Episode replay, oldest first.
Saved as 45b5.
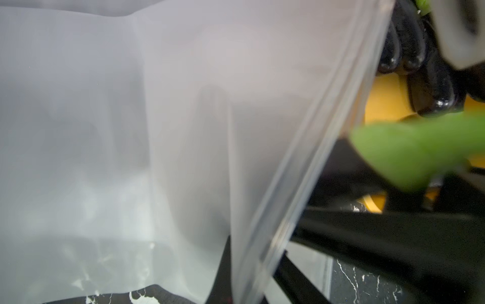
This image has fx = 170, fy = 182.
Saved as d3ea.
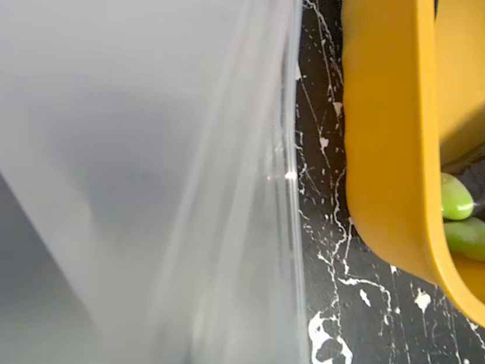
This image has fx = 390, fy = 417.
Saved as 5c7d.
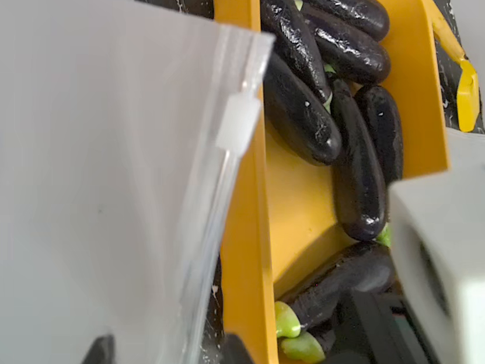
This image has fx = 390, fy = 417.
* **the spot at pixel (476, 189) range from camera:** 9.1 cm
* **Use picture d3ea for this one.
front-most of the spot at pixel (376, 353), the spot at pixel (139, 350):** the spot at pixel (139, 350)
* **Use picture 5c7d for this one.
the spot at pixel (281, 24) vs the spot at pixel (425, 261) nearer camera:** the spot at pixel (425, 261)
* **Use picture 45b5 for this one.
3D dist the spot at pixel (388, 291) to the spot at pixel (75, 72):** 45.7 cm
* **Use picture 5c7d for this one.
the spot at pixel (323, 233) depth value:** 39.8 cm
